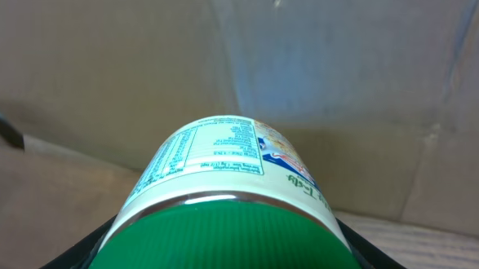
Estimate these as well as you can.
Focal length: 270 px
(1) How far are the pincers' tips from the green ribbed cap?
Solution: 4.1 centimeters
